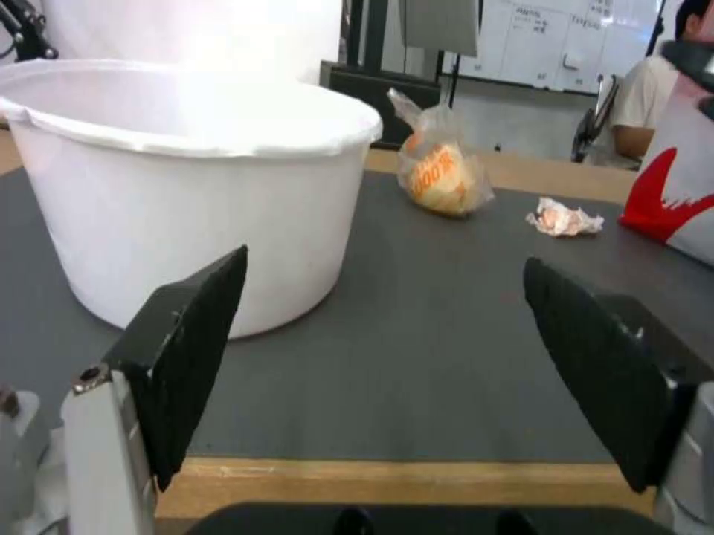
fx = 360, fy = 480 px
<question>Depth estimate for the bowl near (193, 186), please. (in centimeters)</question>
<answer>Around 15.7 centimeters</answer>
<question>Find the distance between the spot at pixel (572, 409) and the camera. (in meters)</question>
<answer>Around 0.205 meters</answer>
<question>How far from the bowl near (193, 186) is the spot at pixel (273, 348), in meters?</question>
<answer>Around 0.085 meters</answer>
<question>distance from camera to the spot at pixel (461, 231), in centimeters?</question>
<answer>Around 38.3 centimeters</answer>
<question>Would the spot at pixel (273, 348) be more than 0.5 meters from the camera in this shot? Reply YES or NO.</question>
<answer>NO</answer>
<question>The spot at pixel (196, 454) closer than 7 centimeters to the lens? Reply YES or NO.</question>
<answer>NO</answer>
